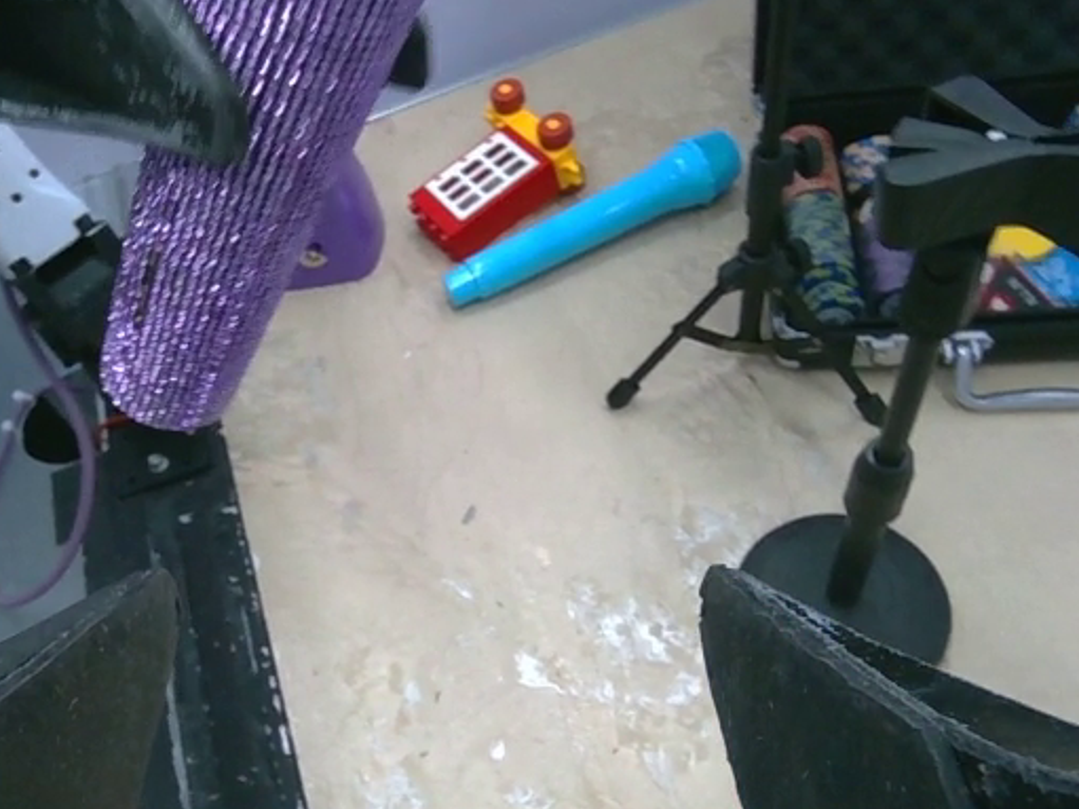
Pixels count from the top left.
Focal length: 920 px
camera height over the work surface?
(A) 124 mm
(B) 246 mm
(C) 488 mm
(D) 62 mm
C
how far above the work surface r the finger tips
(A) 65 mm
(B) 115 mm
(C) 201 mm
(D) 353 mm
D
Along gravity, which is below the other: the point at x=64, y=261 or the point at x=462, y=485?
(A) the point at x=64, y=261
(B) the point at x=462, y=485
B
